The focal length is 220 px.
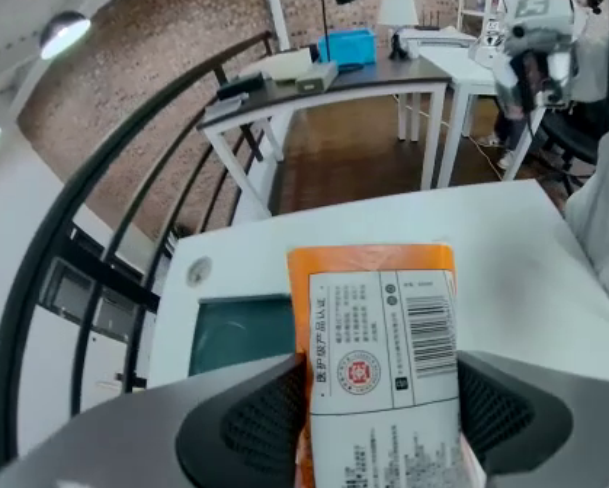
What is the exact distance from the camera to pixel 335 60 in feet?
2.907

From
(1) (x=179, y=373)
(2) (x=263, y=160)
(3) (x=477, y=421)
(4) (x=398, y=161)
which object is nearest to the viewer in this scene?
(3) (x=477, y=421)

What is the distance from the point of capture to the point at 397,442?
2.23 inches

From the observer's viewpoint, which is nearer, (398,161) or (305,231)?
(305,231)

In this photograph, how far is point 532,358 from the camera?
0.160 m

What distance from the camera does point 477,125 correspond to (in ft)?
4.410

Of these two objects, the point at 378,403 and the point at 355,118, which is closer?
the point at 378,403

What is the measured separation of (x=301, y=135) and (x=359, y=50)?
1.244 meters

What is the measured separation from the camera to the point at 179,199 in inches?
40.50

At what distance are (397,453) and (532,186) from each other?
0.498 m

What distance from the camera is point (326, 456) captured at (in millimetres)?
61

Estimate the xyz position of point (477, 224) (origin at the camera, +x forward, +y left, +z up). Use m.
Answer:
(0.285, -0.278, 0.036)

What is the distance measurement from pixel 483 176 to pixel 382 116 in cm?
116.5

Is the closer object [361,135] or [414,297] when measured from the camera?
[414,297]

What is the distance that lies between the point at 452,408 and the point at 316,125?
2.359m

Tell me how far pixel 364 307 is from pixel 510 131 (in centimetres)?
168.1

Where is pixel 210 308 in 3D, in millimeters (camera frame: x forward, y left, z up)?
(285, 126, -82)

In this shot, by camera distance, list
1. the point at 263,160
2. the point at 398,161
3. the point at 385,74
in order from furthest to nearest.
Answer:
the point at 263,160 → the point at 398,161 → the point at 385,74

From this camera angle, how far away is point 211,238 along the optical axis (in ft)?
1.550

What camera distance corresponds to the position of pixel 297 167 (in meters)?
1.761

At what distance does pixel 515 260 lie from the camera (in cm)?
23.1

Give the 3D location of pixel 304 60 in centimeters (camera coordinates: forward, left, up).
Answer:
(89.2, 4.9, 86.6)

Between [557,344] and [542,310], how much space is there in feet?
0.179
